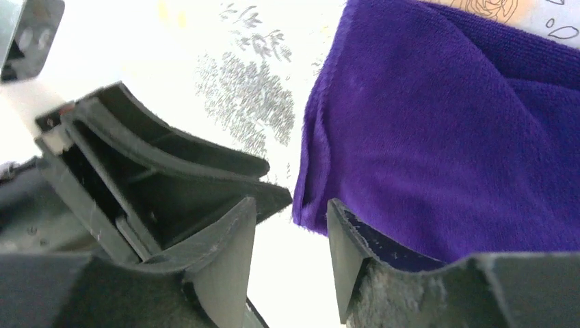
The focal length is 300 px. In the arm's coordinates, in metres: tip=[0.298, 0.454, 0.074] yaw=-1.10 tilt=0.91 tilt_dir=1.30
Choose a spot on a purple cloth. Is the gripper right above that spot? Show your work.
Purple cloth: pixel (442, 145)
Going straight down, the gripper lands at: (356, 173)
Offset right in the picture: about 0.048 m
Offset up in the picture: about 0.026 m
Picture right, in the arm's axes = (cos(yaw), sin(yaw)) = (cos(-1.10), sin(-1.10)) = (0.454, -0.891)
Picture up, in the arm's axes = (-sin(yaw), cos(yaw)) = (0.891, 0.454)
Move = offset right * picture right + offset up * picture up = 0.048 * (0.454, -0.891) + 0.026 * (0.891, 0.454) = (0.045, -0.031) m
Goal = tip + move = (0.298, 0.454) + (0.045, -0.031) = (0.343, 0.423) m
Distance to move = sqrt(0.045^2 + (-0.031)^2) = 0.055 m
Lined up (within 0.02 m)? 0.055 >= 0.02, so no
